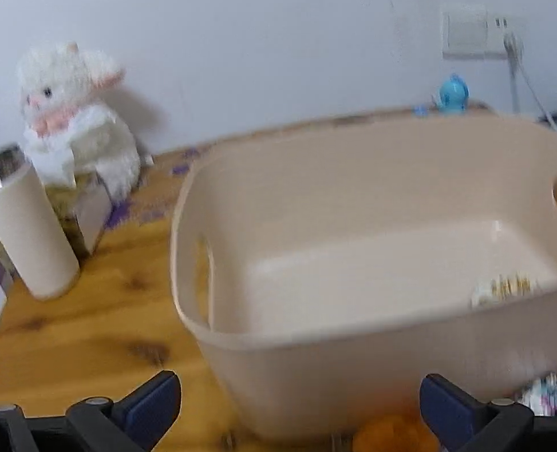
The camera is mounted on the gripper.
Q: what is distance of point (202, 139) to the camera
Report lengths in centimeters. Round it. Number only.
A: 66
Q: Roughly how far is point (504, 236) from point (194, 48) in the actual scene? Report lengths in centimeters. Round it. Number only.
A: 48
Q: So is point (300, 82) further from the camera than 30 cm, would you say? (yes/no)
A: Yes
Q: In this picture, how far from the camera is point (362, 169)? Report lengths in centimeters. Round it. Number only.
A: 35
